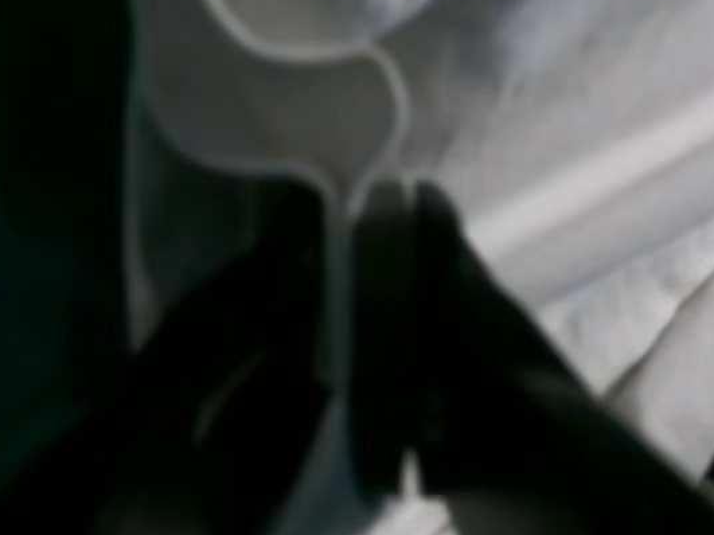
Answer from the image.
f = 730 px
Q: Which is more close to camera, the surface at column 573, row 301 or the surface at column 4, row 285?
A: The surface at column 4, row 285.
Q: Estimate the camera's range to the surface at column 61, row 204. Round it.
A: 0.10 metres.
Q: From where this photo was taken, how far away is the surface at column 163, row 230? Round it.
A: 0.10 metres.
Q: Range to the surface at column 58, row 237? Round it.
A: 0.10 metres.
Q: What's the distance from my viewpoint to the surface at column 98, row 31? Round it.
A: 0.10 metres.
Q: The surface at column 53, row 223 — depth? Round it.
A: 0.10 metres.
